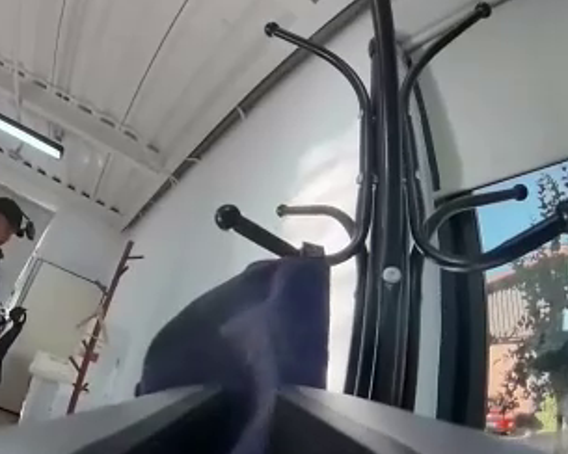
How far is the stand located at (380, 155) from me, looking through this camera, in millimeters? 249 mm
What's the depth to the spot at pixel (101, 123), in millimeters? 2031 mm
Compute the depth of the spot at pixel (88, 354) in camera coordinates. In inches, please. 38.8 in
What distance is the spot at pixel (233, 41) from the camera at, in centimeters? 143.3 cm
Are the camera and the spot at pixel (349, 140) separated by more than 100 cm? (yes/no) No
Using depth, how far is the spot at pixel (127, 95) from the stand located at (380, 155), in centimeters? 221.0 cm
